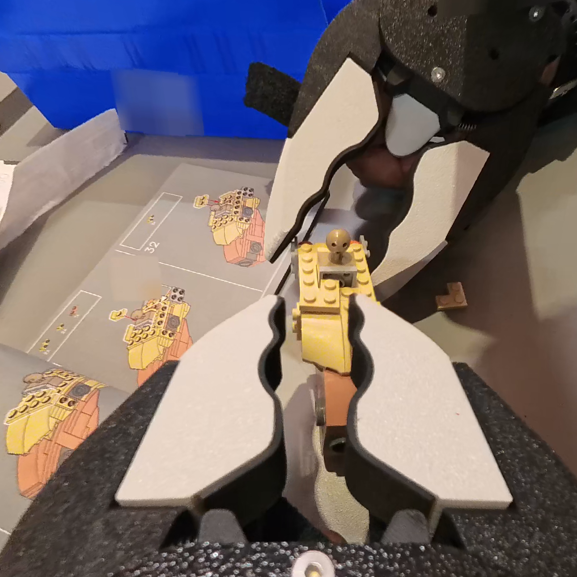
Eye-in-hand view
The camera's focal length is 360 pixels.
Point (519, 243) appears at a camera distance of 8 inches.
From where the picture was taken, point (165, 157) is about 13 inches away.
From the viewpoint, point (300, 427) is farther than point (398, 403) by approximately 4 inches.
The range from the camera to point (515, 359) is 7 inches.
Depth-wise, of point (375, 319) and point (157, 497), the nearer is point (157, 497).
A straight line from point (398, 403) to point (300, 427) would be 4 inches long.
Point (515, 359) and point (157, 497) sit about 7 inches from each other.
